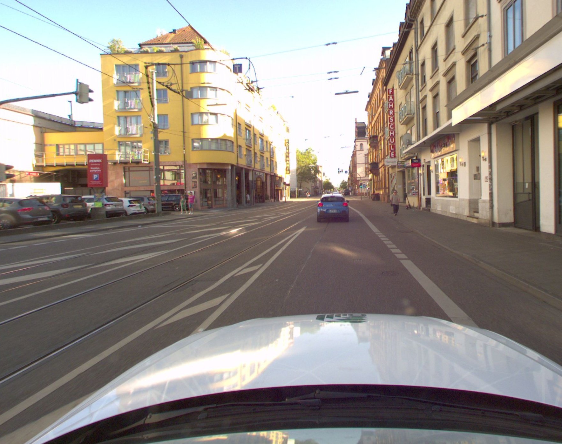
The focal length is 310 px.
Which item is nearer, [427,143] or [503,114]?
[503,114]

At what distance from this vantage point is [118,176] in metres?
36.7

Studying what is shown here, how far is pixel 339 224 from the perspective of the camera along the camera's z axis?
1453 cm

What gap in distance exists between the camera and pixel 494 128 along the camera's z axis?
9.43 meters

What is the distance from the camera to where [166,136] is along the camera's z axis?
116 feet

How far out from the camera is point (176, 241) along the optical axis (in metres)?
11.3

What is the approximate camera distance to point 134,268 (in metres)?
7.39

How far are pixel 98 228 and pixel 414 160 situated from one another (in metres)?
18.6

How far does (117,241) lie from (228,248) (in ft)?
17.2

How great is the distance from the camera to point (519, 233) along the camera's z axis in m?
8.05

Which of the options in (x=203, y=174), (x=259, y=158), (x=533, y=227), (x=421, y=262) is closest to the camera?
(x=421, y=262)

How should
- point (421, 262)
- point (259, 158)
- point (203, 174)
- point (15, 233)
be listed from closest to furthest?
point (421, 262) → point (15, 233) → point (203, 174) → point (259, 158)

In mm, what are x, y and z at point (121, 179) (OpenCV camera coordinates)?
(-16616, -4665, 36684)

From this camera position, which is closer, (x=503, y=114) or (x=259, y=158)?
(x=503, y=114)

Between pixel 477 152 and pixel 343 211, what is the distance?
6667mm

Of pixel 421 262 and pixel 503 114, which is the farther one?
pixel 503 114

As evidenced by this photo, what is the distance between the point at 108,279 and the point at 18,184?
2959 centimetres

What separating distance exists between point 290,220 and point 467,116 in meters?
10.5

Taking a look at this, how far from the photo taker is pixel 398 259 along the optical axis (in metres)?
6.77

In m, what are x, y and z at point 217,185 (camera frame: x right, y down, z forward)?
(-7.46, -4.53, 40.01)

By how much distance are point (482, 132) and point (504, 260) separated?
6.90 meters

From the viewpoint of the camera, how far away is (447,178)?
16288mm

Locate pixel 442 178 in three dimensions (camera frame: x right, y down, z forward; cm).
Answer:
(878, -228, 1537)
